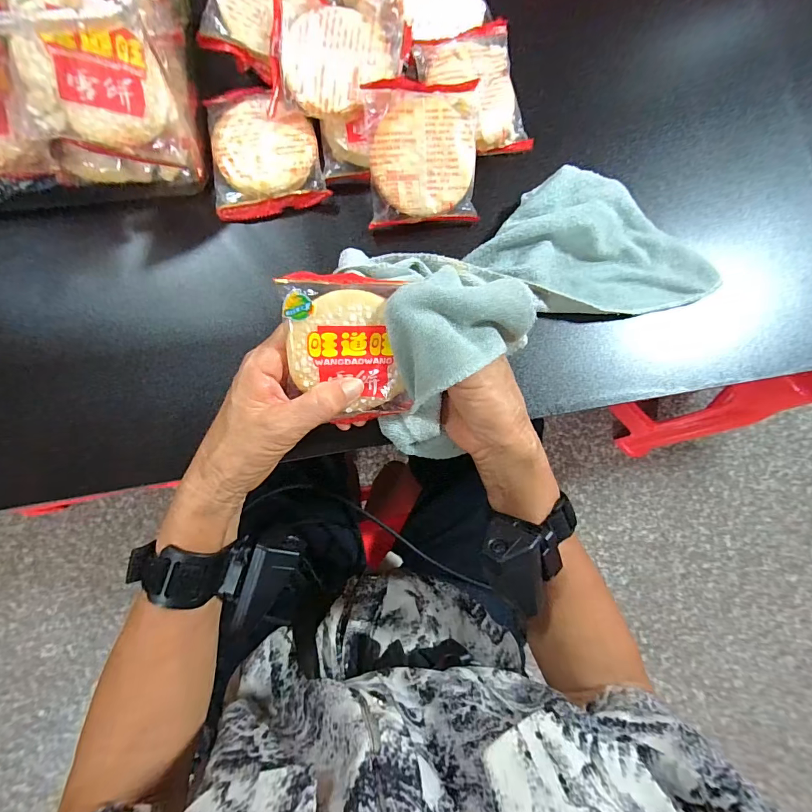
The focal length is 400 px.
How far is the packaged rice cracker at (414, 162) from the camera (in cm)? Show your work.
Endpoints: (404, 76), (404, 224)
Real size ~ 11.4 cm
Apparent size = 224 - 76 = 148 px
Distance = focal length * real size / apparent size = 400 * 11.4 / 148 = 30.8 cm
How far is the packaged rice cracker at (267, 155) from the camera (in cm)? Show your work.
Endpoints: (250, 88), (274, 217)
Real size ~ 10.3 cm
Apparent size = sqrt((274 - 250)**2 + (217 - 88)**2) = 131 px
Distance = focal length * real size / apparent size = 400 * 10.3 / 131 = 31.5 cm
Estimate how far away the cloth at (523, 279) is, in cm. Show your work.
Endpoints: (379, 427), (676, 237)
Real size ~ 26.7 cm
Apparent size = sqrt((676 - 379)**2 + (427 - 237)**2) = 353 px
Distance = focal length * real size / apparent size = 400 * 26.7 / 353 = 30.3 cm
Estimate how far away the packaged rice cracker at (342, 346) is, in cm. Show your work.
Endpoints: (346, 272), (347, 420)
Real size ~ 9.2 cm
Apparent size = sqrt((347 - 346)**2 + (420 - 272)**2) = 148 px
Distance = focal length * real size / apparent size = 400 * 9.2 / 148 = 24.9 cm
